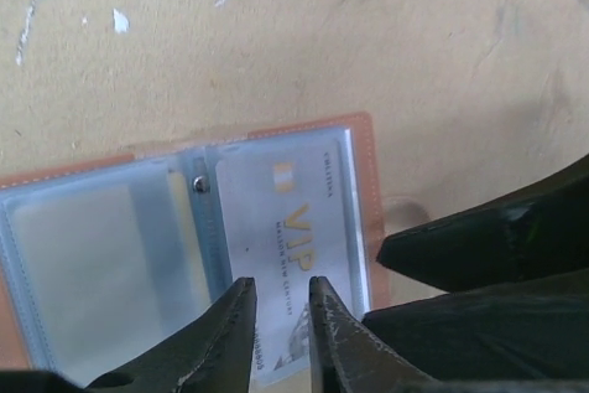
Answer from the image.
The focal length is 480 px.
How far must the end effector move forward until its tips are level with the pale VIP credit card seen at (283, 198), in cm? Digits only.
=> 4.4
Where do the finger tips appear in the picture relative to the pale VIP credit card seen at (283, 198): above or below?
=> below
